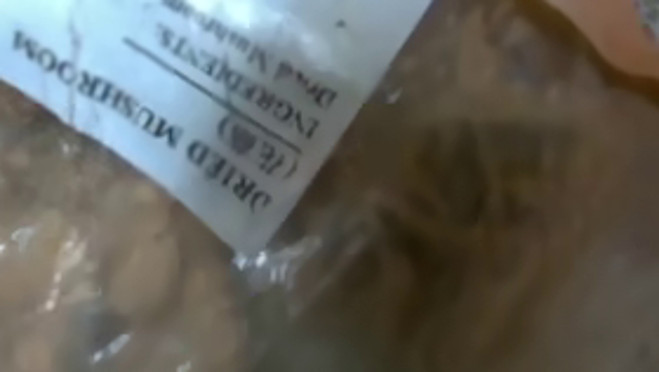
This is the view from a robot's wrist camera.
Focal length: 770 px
The real-world distance between the white label at (198, 15) and the spot at pixel (648, 359) is approximately 69 millimeters.
From the lens, the white label at (198, 15) is about 94 millimeters away.
Along the camera's viewing axis, the spot at pixel (210, 248) is 92 millimeters out.
Looking through the camera, the spot at pixel (170, 290) is about 90 millimeters away.
